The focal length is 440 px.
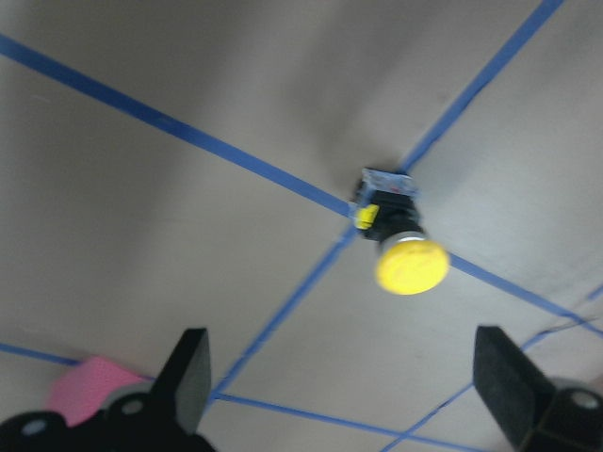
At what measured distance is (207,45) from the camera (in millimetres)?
215

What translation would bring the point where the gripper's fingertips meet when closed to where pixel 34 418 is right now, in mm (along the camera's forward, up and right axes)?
(-68, -2, -69)

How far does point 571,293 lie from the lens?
14.98 inches

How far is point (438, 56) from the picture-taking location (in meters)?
0.231

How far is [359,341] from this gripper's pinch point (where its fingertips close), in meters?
0.241

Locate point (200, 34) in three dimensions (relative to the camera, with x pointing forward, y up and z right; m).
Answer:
(0.211, 0.091, -0.052)

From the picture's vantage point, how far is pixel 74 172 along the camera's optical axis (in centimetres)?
25.2

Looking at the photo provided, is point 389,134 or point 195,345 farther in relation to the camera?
point 389,134

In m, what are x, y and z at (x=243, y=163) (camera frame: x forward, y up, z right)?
(0.260, 0.036, -0.039)

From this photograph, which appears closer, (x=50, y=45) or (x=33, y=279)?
(x=50, y=45)

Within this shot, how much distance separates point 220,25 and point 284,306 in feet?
0.693

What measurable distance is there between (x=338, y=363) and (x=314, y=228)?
16.8 centimetres

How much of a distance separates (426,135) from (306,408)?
12.46 inches

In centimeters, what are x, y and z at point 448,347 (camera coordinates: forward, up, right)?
(41.3, -11.6, 13.1)

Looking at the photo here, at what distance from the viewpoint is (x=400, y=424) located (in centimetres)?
50.1

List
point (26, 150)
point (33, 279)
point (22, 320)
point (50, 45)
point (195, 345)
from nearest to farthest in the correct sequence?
1. point (195, 345)
2. point (50, 45)
3. point (26, 150)
4. point (33, 279)
5. point (22, 320)

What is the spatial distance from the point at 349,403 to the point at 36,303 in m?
0.305

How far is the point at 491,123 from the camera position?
261 mm

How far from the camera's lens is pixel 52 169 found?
0.248 metres

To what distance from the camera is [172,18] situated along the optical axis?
0.205m

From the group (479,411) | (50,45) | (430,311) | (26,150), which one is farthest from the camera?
(479,411)

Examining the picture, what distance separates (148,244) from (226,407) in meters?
0.222

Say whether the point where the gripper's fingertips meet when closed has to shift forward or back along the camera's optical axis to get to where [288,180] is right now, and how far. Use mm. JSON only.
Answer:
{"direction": "forward", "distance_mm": 112}

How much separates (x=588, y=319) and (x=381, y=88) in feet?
1.063

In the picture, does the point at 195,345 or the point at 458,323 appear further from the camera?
the point at 458,323

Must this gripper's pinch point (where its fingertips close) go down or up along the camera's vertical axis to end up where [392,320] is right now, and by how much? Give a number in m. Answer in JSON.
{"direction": "down", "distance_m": 0.043}

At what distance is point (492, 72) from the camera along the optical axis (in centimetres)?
24.0
